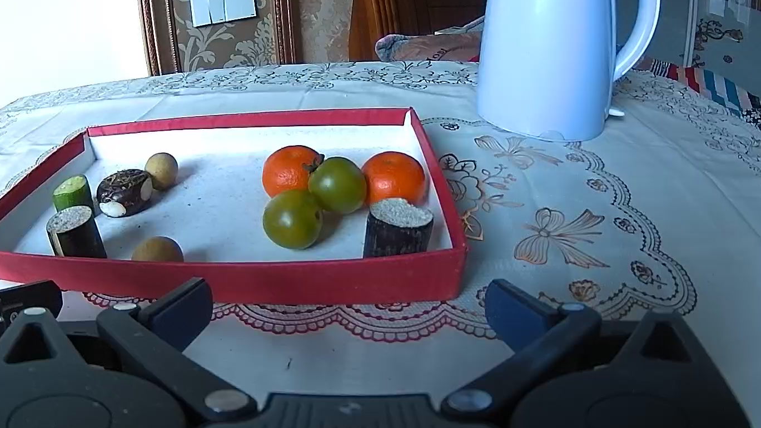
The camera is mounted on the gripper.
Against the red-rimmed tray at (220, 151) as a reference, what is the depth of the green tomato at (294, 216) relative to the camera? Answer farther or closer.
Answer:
closer
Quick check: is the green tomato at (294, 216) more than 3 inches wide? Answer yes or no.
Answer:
no
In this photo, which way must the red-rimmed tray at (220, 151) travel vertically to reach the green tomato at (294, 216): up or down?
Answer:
down
